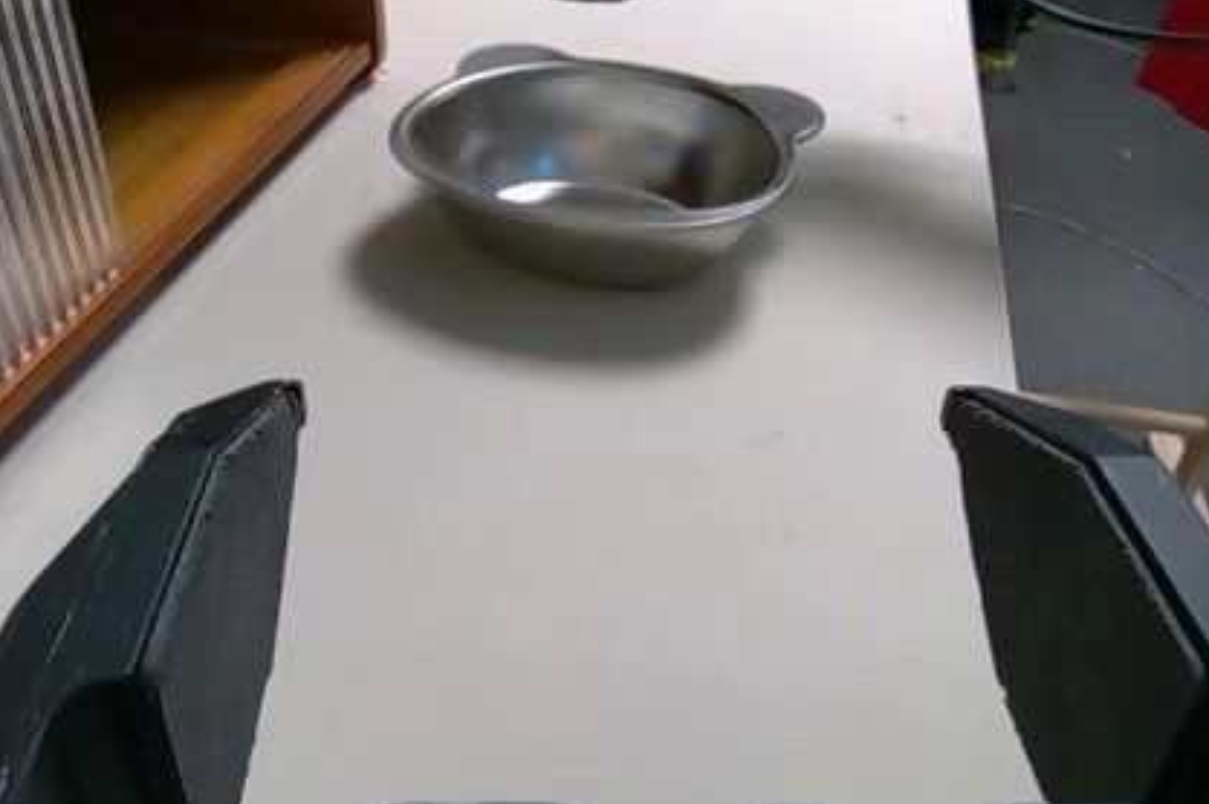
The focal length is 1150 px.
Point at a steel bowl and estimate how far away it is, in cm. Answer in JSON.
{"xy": [594, 160], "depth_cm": 44.6}
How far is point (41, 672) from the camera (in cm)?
6.7
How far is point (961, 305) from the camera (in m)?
0.385
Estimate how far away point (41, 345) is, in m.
0.326
